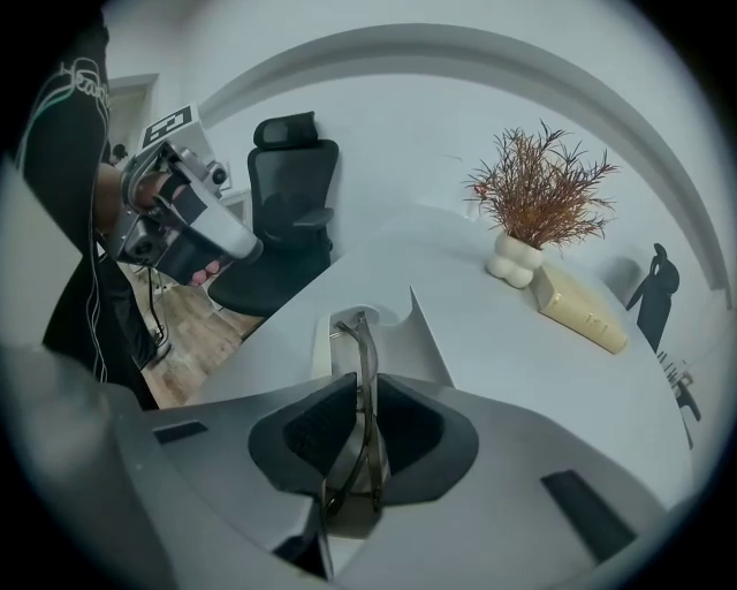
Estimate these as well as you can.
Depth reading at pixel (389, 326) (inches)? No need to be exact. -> Roughly 7 inches from the viewpoint.
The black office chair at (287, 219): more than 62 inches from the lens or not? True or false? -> false
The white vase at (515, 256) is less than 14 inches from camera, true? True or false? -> true
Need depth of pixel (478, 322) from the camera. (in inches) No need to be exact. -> Roughly 8 inches.
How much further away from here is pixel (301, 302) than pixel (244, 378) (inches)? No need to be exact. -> Close to 3 inches.
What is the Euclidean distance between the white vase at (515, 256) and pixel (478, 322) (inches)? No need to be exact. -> The distance is about 6 inches.
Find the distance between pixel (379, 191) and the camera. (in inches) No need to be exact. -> It's about 30 inches away.
